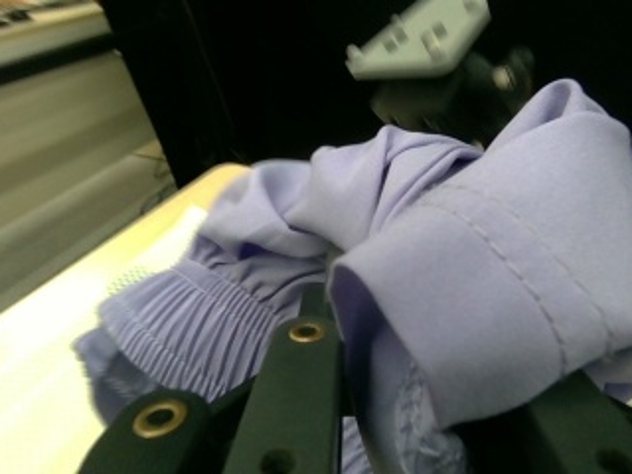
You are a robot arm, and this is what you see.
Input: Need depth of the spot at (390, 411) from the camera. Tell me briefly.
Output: The spot at (390, 411) is at a depth of 73 millimeters.
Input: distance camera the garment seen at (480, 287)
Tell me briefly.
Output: The z-distance from the camera to the garment seen at (480, 287) is 63 millimeters.
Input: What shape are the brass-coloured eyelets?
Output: Round
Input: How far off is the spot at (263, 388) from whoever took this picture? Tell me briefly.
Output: Measured from the camera, the spot at (263, 388) is 62 millimeters away.
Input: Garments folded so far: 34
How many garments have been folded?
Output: 34 garments
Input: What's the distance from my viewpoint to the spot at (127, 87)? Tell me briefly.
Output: The camera sees the spot at (127, 87) at a depth of 1615 millimeters.
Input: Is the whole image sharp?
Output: No, the background is blurry while parts of the foreground are clearer.
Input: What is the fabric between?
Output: The dark gripper fingers
